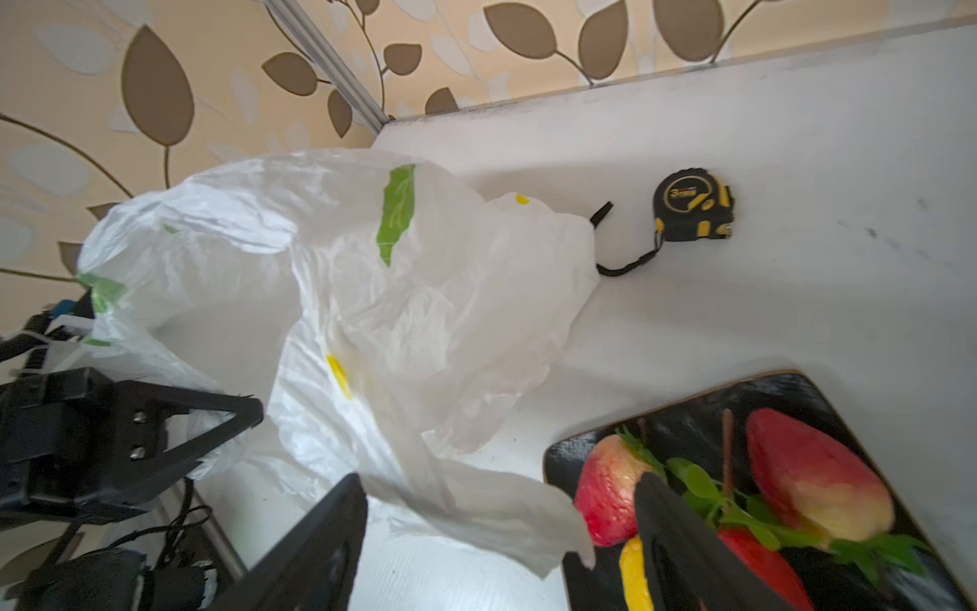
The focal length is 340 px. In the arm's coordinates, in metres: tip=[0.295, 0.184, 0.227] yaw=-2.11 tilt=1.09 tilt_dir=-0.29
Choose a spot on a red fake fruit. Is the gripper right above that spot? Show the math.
Red fake fruit: pixel (826, 495)
Going straight down, the gripper lands at: (607, 515)
Error right in the picture ≈ 0.114 m
Error up in the picture ≈ 0.006 m
Picture right, in the arm's axes = (cos(yaw), sin(yaw)) = (cos(-2.11), sin(-2.11)) = (-0.513, -0.858)
Picture up, in the arm's axes = (-sin(yaw), cos(yaw)) = (0.858, -0.513)
Move = error right * picture right + error up * picture up = 0.114 * (-0.513, -0.858) + 0.006 * (0.858, -0.513) = (-0.053, -0.101) m
Goal = tip + move = (0.295, 0.184) + (-0.053, -0.101) = (0.242, 0.083) m
Length of the move = sqrt((-0.053)^2 + (-0.101)^2) = 0.114 m
Lined up (within 0.02 m)? 0.114 >= 0.02, so no
